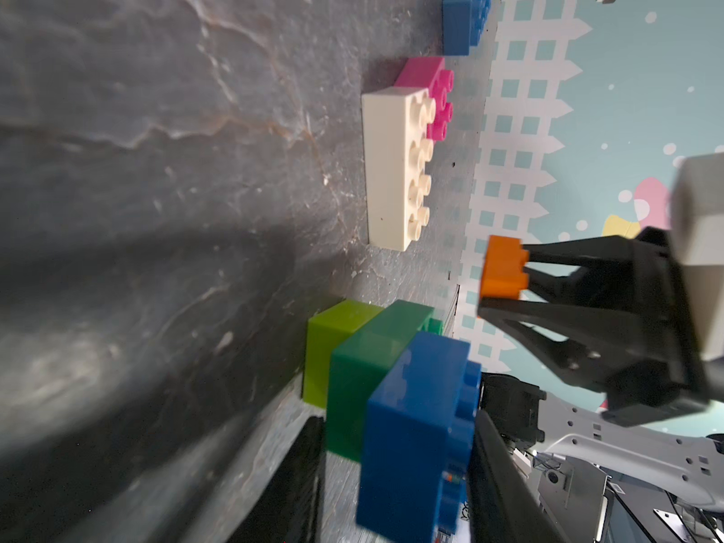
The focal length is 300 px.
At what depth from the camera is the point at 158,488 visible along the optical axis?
0.233ft

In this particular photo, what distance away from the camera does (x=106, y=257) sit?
0.175ft

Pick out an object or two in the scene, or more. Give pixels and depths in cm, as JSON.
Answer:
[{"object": "blue brick", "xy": [416, 436], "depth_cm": 7.7}]

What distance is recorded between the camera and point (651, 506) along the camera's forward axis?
638mm

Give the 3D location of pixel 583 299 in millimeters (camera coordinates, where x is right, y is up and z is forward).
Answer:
(150, -18, 192)

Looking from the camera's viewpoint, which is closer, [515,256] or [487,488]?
[487,488]

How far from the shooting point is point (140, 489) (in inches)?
2.66

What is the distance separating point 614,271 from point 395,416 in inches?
7.24

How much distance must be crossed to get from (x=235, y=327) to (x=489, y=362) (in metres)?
0.74

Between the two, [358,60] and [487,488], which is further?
[358,60]

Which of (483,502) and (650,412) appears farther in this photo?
(650,412)

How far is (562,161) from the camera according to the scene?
1.765 ft

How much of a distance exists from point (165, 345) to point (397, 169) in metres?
0.10

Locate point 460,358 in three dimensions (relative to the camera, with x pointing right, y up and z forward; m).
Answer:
(0.036, -0.029, 0.107)

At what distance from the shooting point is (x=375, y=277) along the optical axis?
0.17 m

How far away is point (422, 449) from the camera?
77 mm

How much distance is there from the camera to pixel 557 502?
0.74 m

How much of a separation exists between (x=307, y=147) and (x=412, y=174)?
0.187ft
